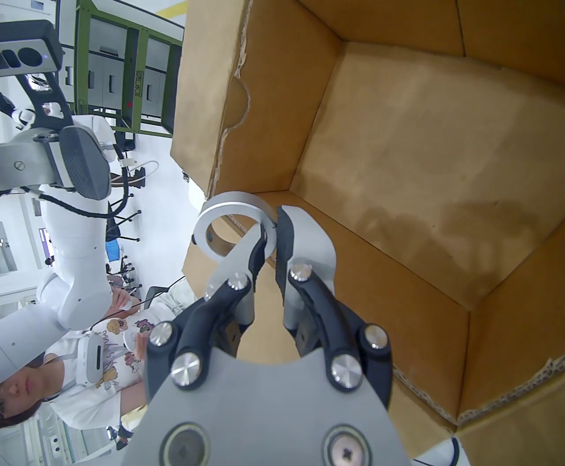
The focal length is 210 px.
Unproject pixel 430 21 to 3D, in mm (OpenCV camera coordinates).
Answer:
(124, -160, 143)

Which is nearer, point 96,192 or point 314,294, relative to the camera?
point 314,294

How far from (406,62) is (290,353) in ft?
1.060

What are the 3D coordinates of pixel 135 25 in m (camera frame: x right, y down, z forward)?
(-0.818, -1.195, 1.145)

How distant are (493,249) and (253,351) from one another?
26.5 centimetres

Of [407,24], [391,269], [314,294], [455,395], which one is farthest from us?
[391,269]

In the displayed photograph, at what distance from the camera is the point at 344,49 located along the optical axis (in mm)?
256

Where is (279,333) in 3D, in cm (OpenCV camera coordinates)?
(0.5, 10.0, 19.3)

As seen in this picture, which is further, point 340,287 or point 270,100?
point 270,100

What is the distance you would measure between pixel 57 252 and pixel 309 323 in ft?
1.508

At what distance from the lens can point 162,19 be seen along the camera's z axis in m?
1.315

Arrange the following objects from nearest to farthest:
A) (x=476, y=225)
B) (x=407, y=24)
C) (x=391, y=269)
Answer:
(x=407, y=24) < (x=476, y=225) < (x=391, y=269)

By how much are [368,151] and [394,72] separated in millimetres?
90

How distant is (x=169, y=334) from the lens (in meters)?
0.069

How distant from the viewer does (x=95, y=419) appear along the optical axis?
627 millimetres

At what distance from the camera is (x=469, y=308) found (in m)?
0.211

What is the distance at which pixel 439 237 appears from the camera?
224mm

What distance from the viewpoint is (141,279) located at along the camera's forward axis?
340.9cm

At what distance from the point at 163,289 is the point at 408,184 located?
1.137 meters

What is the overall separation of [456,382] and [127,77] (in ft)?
6.579

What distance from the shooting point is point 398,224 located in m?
0.253

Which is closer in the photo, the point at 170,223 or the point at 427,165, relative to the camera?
the point at 427,165

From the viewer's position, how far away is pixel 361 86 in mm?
253
